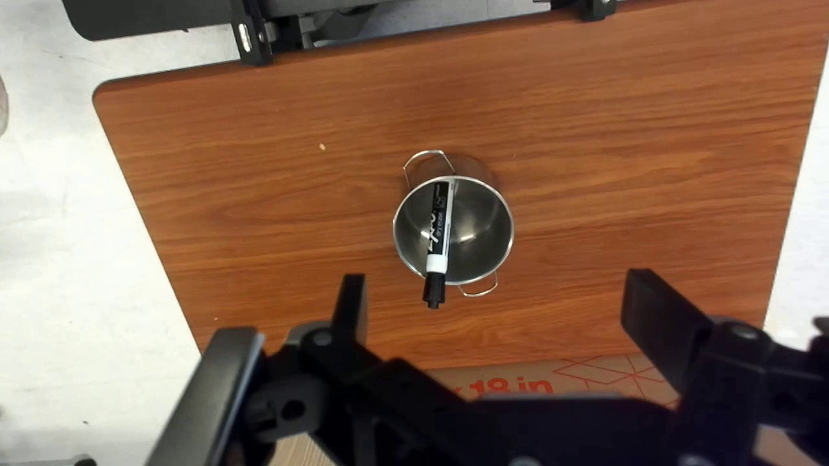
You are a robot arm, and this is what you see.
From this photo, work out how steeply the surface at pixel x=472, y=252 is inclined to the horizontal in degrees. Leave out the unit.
88
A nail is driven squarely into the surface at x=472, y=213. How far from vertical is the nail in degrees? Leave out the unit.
7
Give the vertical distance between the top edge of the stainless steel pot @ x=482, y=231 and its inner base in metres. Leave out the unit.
0.069
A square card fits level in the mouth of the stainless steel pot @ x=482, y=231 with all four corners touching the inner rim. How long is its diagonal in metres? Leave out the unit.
0.093
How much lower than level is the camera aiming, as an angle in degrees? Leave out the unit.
62
